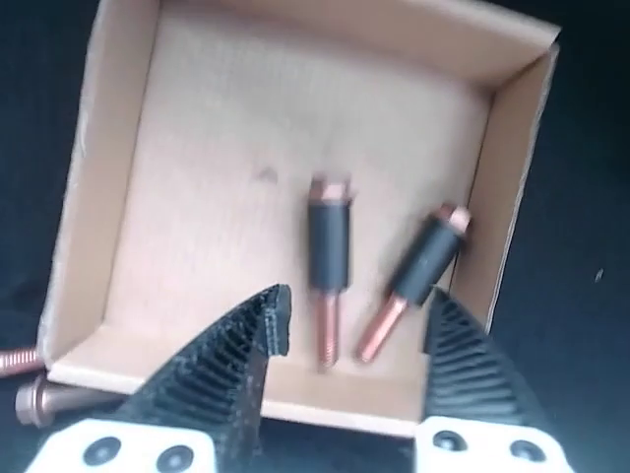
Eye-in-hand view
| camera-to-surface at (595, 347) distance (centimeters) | 21.9 |
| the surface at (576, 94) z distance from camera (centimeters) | 21.4 |
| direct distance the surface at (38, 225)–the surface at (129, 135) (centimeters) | 5.7 |
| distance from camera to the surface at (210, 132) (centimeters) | 20.1 |
